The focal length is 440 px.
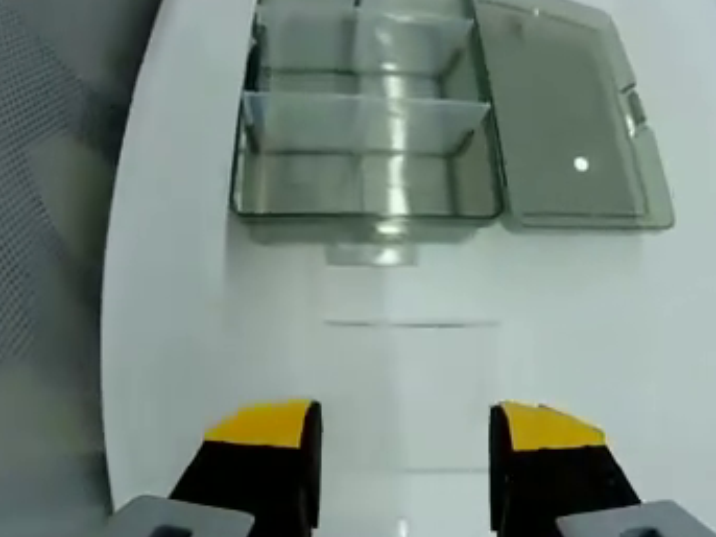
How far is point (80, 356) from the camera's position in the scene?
199 millimetres

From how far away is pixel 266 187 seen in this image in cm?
22.1

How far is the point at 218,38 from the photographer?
240 mm

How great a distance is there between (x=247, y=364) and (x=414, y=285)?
0.297 ft

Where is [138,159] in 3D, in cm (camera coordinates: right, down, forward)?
(-12.3, -5.6, 22.0)

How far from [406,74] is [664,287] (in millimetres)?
211

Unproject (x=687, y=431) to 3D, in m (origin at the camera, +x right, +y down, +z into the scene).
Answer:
(0.204, 0.114, 0.212)

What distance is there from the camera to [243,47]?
0.788ft

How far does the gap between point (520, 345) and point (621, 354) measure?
6.7cm

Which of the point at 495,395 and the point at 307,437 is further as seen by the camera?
the point at 495,395

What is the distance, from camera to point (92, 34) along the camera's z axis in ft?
0.708

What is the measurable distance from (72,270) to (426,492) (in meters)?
0.213

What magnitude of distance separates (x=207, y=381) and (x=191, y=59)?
18.4 cm

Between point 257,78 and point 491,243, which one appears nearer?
point 257,78

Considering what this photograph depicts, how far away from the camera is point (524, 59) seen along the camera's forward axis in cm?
22.5

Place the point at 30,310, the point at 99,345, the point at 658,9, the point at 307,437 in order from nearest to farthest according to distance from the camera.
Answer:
the point at 307,437 → the point at 30,310 → the point at 99,345 → the point at 658,9

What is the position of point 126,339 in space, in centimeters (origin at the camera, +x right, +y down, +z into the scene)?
(-11.7, 3.9, 20.0)

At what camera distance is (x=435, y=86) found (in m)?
0.242

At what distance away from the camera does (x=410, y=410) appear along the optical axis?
20.6 centimetres

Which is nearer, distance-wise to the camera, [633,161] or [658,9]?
[633,161]

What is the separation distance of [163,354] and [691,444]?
1.032 feet

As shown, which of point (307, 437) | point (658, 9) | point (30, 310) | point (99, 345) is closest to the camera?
point (307, 437)

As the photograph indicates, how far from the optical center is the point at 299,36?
0.204 m
